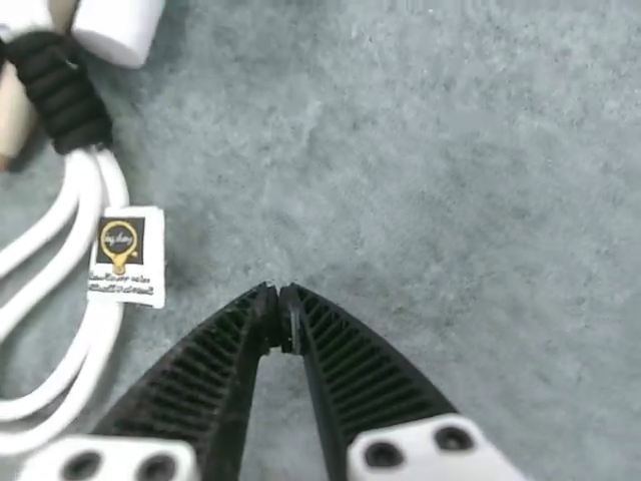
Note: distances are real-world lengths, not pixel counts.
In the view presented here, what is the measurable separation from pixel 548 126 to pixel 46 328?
19.5cm

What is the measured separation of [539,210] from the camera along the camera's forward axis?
184mm

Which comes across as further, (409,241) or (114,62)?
(409,241)

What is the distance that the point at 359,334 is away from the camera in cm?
10.8

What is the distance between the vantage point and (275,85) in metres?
0.154

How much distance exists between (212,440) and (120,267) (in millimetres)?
70

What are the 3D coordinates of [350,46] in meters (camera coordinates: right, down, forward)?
(0.012, -0.067, 0.161)

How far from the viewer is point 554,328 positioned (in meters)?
0.188

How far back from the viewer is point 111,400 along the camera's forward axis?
142 mm

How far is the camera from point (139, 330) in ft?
0.472

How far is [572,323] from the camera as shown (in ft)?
0.624

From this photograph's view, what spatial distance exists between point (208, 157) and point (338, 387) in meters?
0.088

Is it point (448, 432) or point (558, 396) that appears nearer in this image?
point (448, 432)

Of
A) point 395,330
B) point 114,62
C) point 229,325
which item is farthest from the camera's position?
point 395,330

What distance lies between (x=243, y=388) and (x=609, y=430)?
18.0 centimetres

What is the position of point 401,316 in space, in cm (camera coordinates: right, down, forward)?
(3.2, 3.0, 16.9)

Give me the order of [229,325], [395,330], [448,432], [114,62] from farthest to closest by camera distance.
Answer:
1. [395,330]
2. [114,62]
3. [229,325]
4. [448,432]

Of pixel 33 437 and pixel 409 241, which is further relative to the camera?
pixel 409 241

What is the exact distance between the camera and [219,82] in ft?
0.488

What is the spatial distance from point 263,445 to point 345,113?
0.118 meters

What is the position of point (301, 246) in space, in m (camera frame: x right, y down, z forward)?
(-0.005, 0.004, 0.157)

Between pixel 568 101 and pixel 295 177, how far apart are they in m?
0.121

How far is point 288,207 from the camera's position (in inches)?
6.14
